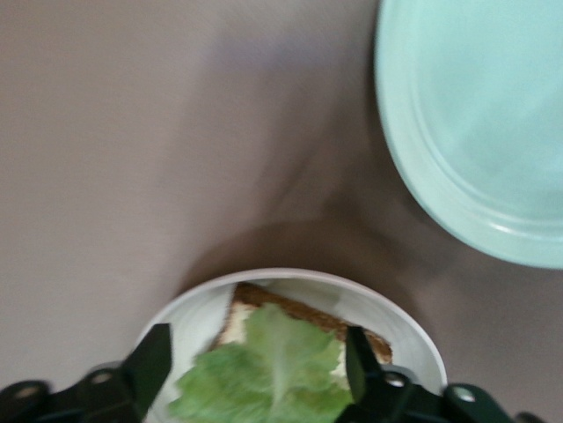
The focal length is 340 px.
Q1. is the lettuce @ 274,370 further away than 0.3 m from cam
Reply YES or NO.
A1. NO

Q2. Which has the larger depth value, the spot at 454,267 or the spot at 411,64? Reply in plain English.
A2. Looks like the spot at 454,267.

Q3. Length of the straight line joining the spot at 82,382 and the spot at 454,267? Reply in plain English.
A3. Approximately 0.189 m.

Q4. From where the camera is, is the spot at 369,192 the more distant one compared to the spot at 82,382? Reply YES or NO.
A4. YES

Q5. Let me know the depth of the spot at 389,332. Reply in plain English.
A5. I'd say 0.210 m.

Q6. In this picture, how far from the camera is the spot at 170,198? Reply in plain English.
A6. It's roughly 0.194 m from the lens.

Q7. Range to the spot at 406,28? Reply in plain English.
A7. Roughly 0.138 m.

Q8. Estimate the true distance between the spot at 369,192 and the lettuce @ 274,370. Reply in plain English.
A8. ~0.110 m

